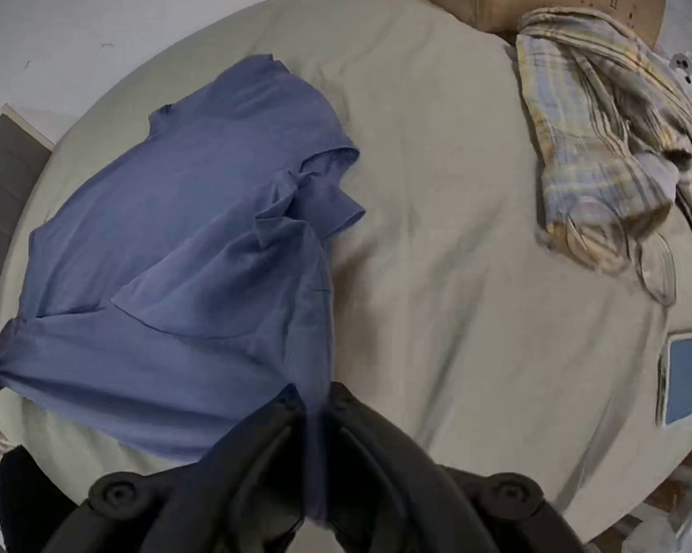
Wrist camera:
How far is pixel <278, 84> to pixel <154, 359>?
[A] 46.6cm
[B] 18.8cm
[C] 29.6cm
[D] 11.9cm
[C]
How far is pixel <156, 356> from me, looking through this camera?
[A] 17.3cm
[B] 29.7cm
[A]
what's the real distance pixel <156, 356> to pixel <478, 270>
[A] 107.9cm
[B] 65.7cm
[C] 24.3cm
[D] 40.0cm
[C]
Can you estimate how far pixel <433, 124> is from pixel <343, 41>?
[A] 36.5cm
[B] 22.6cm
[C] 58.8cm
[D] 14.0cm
[B]
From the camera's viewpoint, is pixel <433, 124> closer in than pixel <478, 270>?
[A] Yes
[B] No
[B]
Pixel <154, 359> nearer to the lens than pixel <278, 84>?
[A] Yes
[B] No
[A]
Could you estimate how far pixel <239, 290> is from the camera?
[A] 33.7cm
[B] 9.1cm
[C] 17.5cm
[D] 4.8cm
[C]
